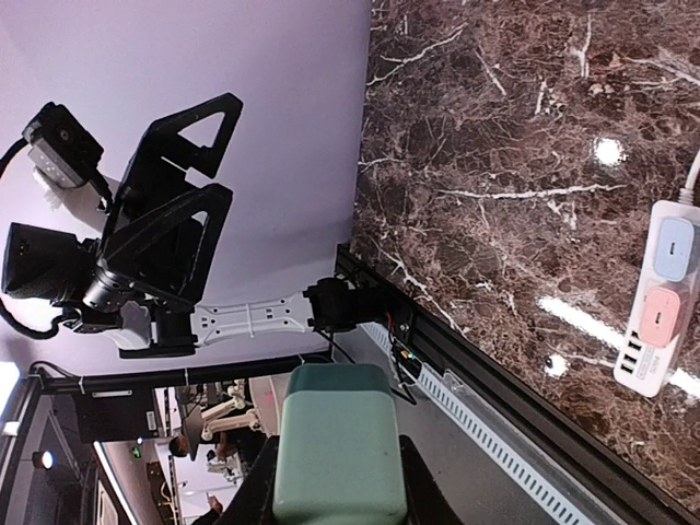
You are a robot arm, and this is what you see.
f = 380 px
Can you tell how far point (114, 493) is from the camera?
354.3 cm from the camera.
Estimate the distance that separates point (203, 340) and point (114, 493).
Approximately 490.2 cm.
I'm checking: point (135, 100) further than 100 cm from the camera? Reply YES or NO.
NO.
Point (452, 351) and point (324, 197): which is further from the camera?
Point (324, 197) is the more distant one.
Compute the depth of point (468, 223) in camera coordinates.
It's 46.8 cm away.
